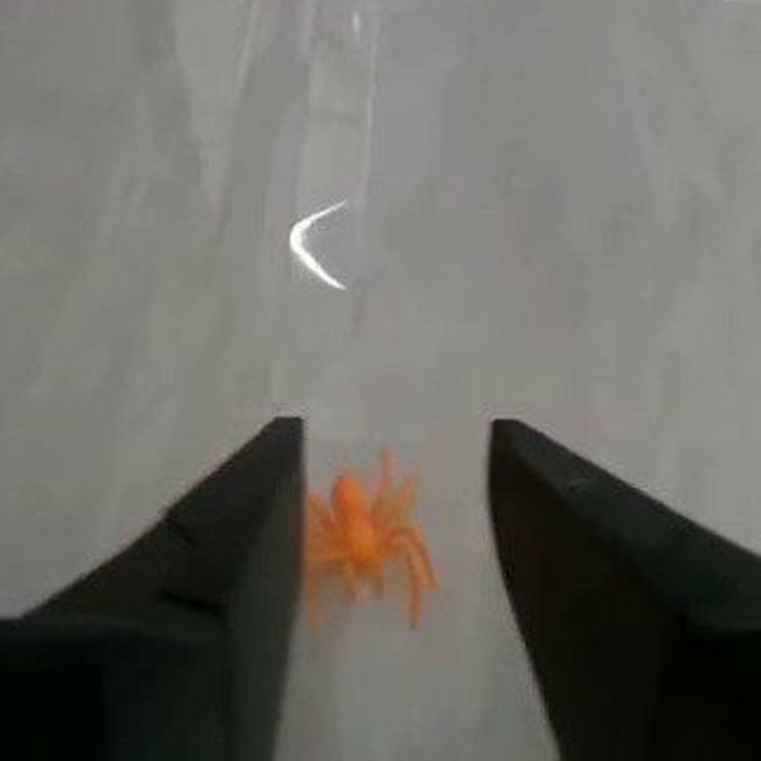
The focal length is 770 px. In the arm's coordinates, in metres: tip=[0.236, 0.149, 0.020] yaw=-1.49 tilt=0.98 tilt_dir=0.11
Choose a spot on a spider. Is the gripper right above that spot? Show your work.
Spider: pixel (364, 535)
Where the gripper would land: (408, 551)
Gap right in the picture ~ -0.008 m
Gap up in the picture ~ 0.003 m
Picture right, in the arm's axes = (cos(yaw), sin(yaw)) = (cos(-1.49), sin(-1.49)) = (0.081, -0.997)
Picture up, in the arm's axes = (-sin(yaw), cos(yaw)) = (0.997, 0.081)
Move = gap right * picture right + gap up * picture up = -0.008 * (0.081, -0.997) + 0.003 * (0.997, 0.081) = (0.002, 0.008) m
Goal = tip + move = (0.236, 0.149) + (0.002, 0.008) = (0.238, 0.157) m
Distance to move = sqrt(0.002**2 + 0.008**2) = 0.008 m
Lined up (within 0.02 m)? 0.008 < 0.02, so yes
